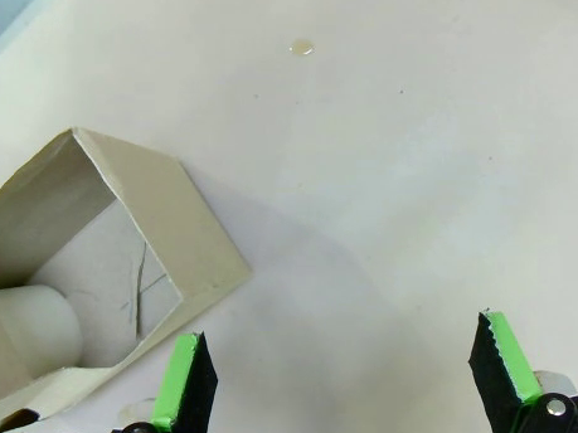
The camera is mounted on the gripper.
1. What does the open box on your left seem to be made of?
Cardboard
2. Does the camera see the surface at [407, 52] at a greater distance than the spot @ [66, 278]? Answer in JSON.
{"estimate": false}
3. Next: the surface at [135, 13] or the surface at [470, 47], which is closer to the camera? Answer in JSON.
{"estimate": "surface at [470, 47]"}
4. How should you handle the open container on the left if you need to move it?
Grip it gently to avoid crushing it
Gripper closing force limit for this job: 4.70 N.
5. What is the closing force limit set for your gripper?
4.70 N
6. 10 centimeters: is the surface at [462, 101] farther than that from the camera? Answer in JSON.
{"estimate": true}
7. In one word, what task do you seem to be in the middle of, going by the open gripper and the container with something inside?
Unpacking
